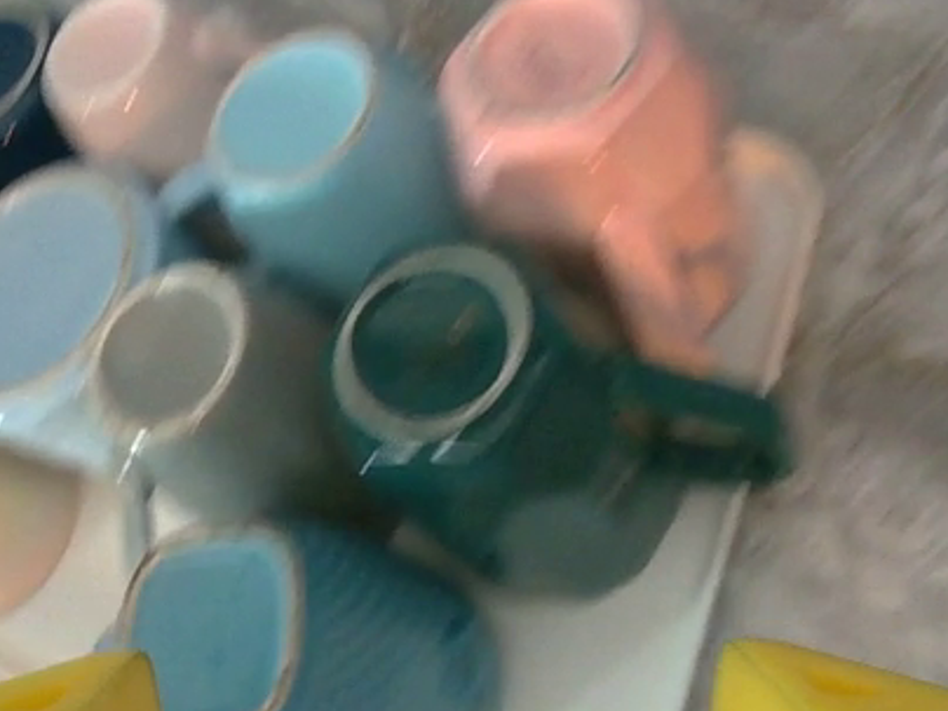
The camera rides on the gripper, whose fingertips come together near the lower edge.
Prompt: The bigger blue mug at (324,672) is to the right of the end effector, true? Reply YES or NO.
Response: NO

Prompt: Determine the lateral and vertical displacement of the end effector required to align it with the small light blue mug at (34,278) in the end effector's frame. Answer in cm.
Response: left 13.5 and down 4.2

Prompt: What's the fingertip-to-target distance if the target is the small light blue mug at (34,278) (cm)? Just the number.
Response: 26.6

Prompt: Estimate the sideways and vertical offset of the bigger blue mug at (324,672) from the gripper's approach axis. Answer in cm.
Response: left 2.4 and down 8.5

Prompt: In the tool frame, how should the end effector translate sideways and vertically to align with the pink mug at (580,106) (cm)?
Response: right 3.8 and up 2.8

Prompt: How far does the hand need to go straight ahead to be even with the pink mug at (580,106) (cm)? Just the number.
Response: 15.9

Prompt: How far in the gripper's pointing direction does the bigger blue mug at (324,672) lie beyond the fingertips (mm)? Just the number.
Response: 88

